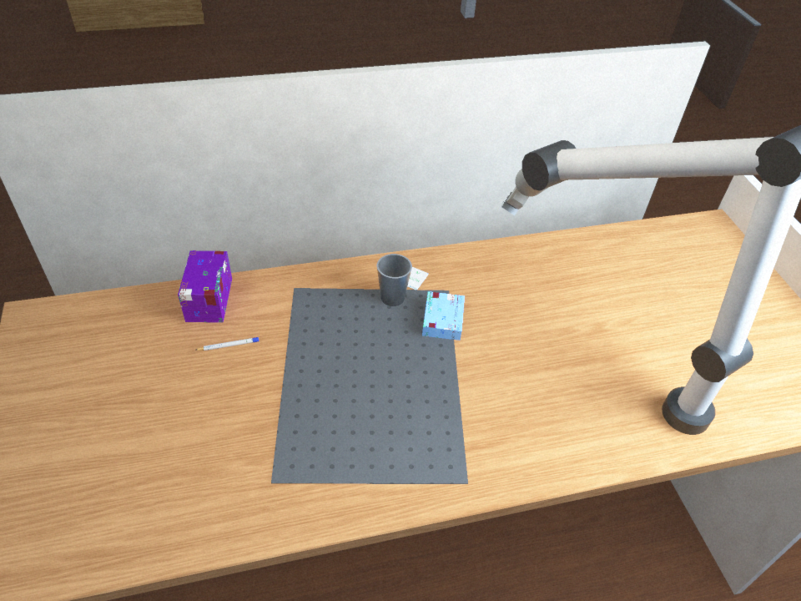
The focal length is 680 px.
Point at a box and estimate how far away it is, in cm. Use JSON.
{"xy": [205, 286], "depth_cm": 122.0}
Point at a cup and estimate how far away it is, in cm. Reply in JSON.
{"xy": [394, 285], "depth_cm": 125.8}
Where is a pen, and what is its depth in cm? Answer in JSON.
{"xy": [229, 344], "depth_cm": 121.9}
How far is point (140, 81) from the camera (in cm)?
329.2
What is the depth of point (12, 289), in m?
2.33
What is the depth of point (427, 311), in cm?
126.6
